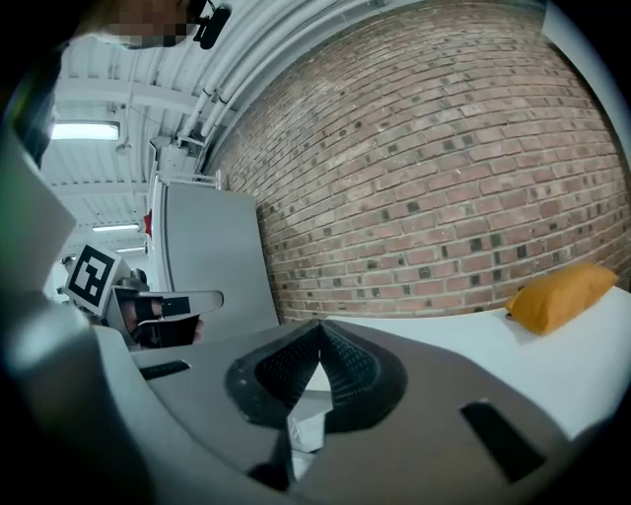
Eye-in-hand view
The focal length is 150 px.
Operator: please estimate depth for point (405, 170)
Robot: That's 45.8 cm.
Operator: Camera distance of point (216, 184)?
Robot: 117.2 cm.
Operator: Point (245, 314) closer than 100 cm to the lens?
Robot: yes
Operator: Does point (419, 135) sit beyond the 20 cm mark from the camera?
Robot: yes
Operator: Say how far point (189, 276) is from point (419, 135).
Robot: About 106.2 cm.
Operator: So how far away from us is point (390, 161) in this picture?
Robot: 48.2 cm or so.
